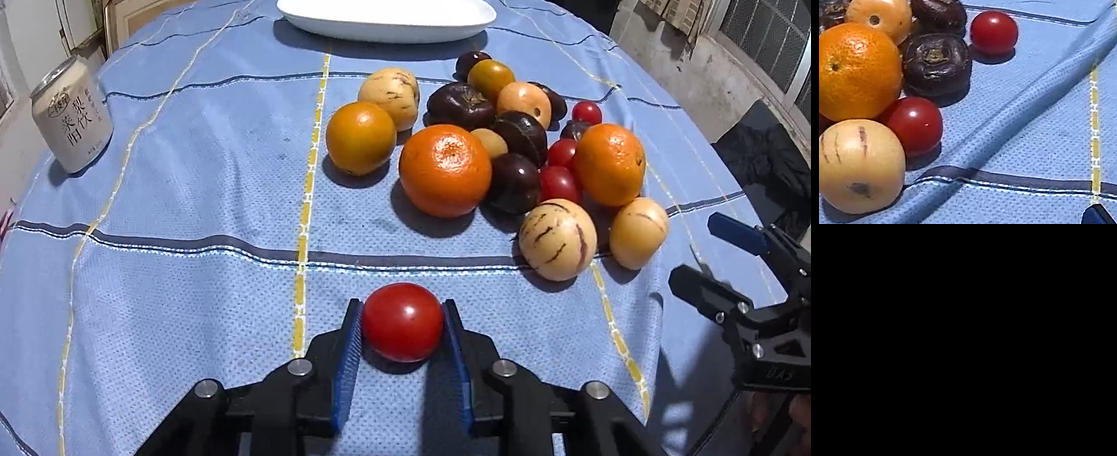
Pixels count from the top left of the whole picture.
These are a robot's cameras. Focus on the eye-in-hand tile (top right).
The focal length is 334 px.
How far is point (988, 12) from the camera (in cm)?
21.1
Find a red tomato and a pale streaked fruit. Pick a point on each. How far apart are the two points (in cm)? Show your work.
Red tomato: pixel (994, 33), depth ≈ 20.4 cm
Pale streaked fruit: pixel (858, 167), depth ≈ 12.4 cm
Offset in the image plane ≈ 9.5 cm
Depth offset = 20.4 - 12.4 = 8.0 cm
Straight-line distance = √(offset in the image plane² + depth offset²) = √(9.5² + 8.0²) = 12.4 cm
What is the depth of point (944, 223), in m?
0.14
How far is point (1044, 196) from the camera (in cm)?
15.2
